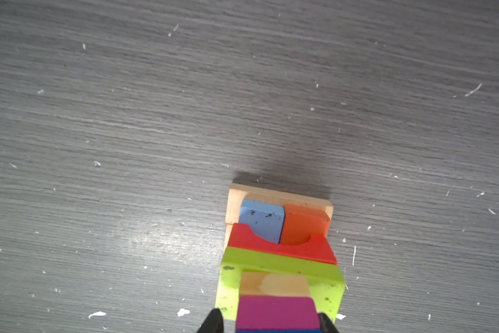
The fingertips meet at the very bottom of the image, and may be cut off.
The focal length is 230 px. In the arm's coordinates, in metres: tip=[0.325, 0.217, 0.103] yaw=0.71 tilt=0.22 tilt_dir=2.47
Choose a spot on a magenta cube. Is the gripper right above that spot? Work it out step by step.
Magenta cube: pixel (263, 312)
Spot straight below the gripper: (274, 229)
Error right in the image ≈ -0.002 m
Error up in the image ≈ 0.012 m (measured parallel to the ground, though from here the point appears below the landing spot)
Image right, in the arm's axes = (cos(yaw), sin(yaw)) = (cos(0.71), sin(0.71)) = (0.758, 0.652)
Image up, in the arm's axes = (-sin(yaw), cos(yaw)) = (-0.652, 0.758)
Move = error right × image right + error up × image up = -0.002 × (0.758, 0.652) + 0.012 × (-0.652, 0.758) = (-0.009, 0.008) m
Goal = tip + move = (0.325, 0.217) + (-0.009, 0.008) = (0.316, 0.225) m
Length of the move = √((-0.009)² + 0.008²) = 0.012 m
Lined up (within 0.02 m)? 0.012 < 0.02, so yes
